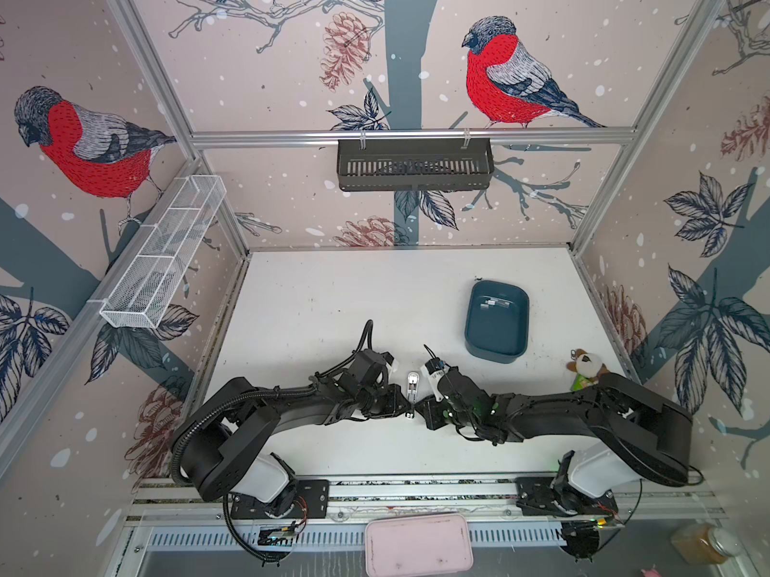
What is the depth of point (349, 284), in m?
1.130
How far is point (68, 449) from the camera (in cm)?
61.2
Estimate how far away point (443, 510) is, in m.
0.738
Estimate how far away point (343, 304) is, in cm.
109.2
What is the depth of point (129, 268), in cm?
70.4
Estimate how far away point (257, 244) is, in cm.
126.3
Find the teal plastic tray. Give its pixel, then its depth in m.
(497, 313), 1.060 m
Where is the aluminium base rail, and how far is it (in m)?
(508, 511), 0.730 m
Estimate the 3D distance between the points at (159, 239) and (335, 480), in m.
0.675
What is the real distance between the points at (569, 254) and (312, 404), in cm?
102.6
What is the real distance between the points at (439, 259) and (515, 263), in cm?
25.8
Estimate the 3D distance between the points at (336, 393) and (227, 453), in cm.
24.1
